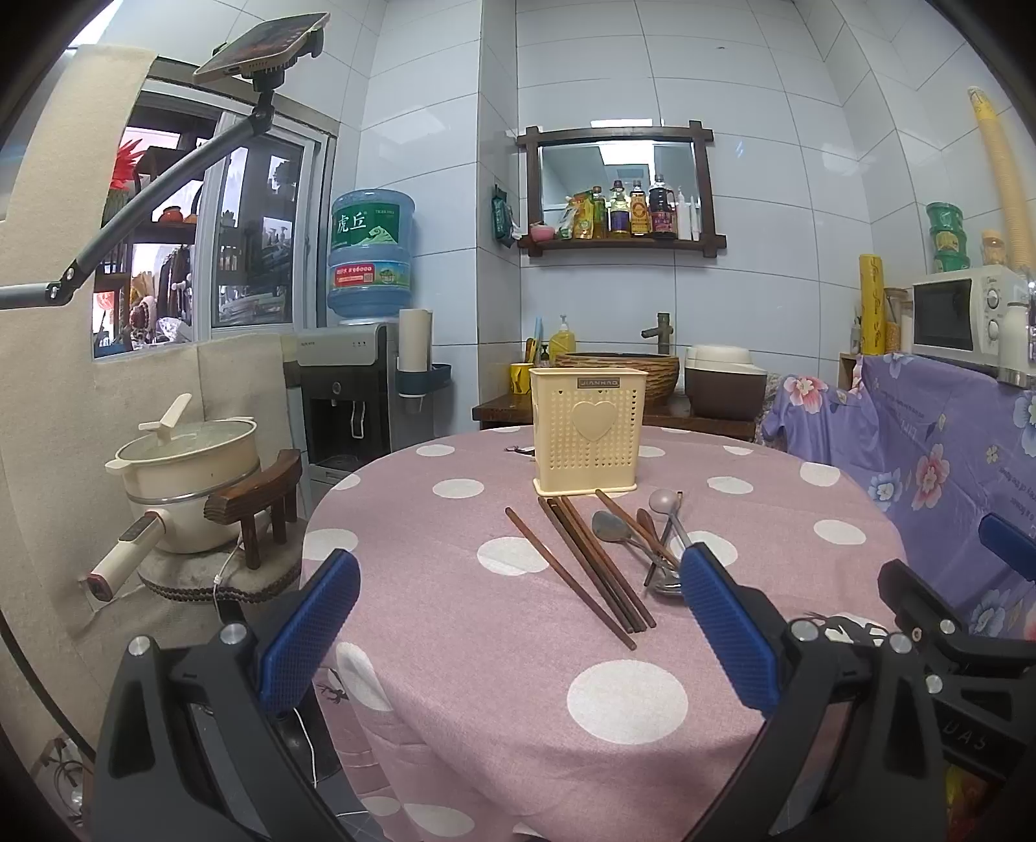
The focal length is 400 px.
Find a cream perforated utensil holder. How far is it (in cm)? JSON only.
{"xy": [588, 413], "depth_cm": 47.7}
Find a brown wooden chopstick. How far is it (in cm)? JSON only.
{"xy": [530, 536], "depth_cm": 39.5}
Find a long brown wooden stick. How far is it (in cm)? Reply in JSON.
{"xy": [606, 562], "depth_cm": 34.0}
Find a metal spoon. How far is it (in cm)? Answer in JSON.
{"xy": [664, 501], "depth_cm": 41.8}
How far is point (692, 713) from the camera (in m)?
0.170
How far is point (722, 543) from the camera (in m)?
0.357
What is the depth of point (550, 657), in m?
0.230
